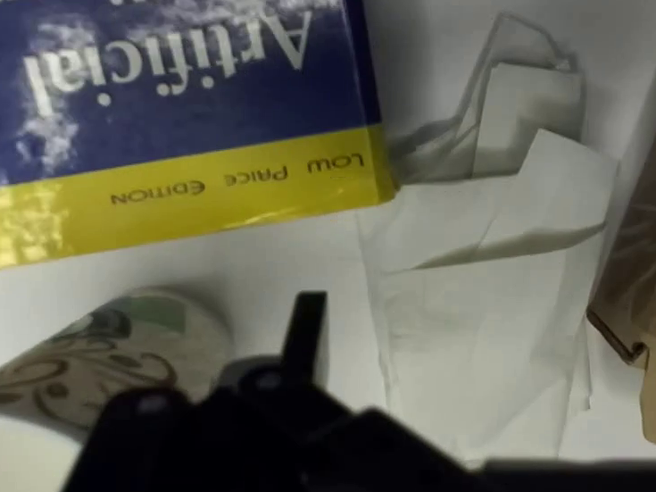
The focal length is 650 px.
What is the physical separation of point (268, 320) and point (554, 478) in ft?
0.57

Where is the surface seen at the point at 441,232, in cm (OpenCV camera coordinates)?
(4.3, -0.5, 24.5)

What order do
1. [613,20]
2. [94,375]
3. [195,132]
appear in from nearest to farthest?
1. [94,375]
2. [195,132]
3. [613,20]

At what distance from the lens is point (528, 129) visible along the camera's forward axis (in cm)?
23.3

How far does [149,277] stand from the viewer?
252mm

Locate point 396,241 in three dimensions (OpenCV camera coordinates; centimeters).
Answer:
(2.6, -0.2, 24.6)

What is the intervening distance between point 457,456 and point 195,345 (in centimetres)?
12.2

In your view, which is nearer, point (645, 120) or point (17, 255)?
point (17, 255)

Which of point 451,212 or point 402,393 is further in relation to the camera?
point 402,393

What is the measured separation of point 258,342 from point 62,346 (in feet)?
0.28

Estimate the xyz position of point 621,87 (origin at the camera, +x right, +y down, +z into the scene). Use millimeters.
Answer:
(106, -57, 228)

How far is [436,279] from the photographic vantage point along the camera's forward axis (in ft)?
0.82

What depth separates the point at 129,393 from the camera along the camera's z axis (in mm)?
110

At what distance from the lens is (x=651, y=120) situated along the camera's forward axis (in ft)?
0.76

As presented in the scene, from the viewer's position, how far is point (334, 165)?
7.72 inches

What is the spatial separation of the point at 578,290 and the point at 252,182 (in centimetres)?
13.7

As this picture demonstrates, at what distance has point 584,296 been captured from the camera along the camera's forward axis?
0.25 meters

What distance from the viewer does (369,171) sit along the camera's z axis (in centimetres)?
19.7

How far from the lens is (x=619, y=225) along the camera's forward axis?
0.24 m

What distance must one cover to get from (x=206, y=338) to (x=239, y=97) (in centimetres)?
8.9

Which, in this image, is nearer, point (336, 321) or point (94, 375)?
point (94, 375)

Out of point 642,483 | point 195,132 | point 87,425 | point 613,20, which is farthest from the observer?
point 613,20

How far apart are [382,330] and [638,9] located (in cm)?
14.9
